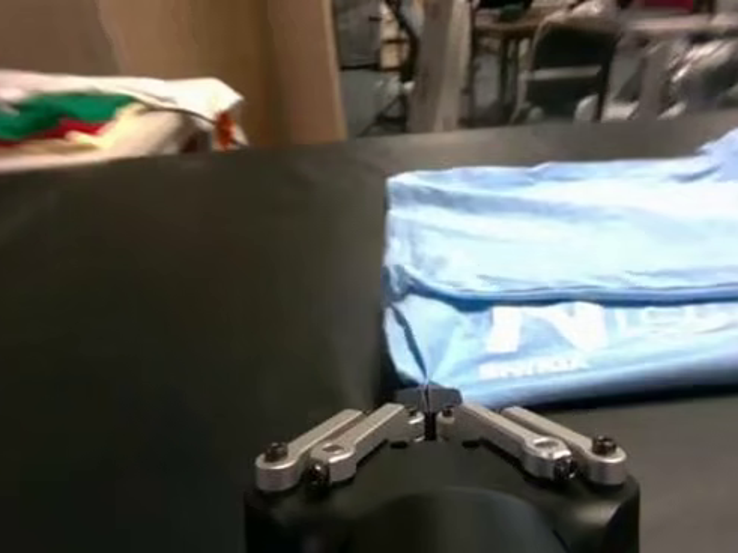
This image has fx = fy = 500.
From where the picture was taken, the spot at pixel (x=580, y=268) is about 301 mm away.
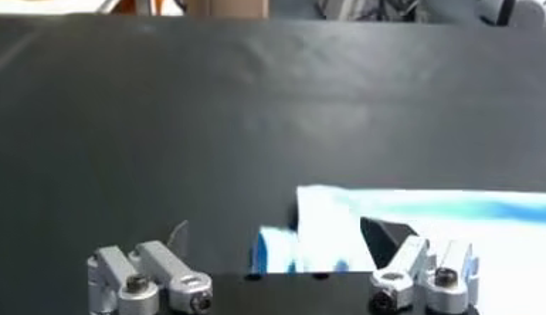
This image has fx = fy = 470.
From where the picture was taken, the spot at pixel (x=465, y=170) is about 339 mm away.
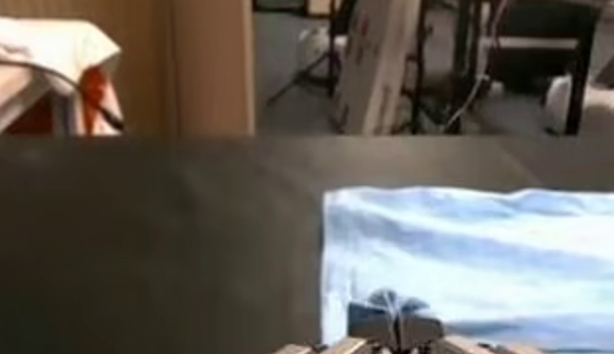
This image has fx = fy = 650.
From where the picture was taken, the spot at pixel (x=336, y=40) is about 3812 mm away.
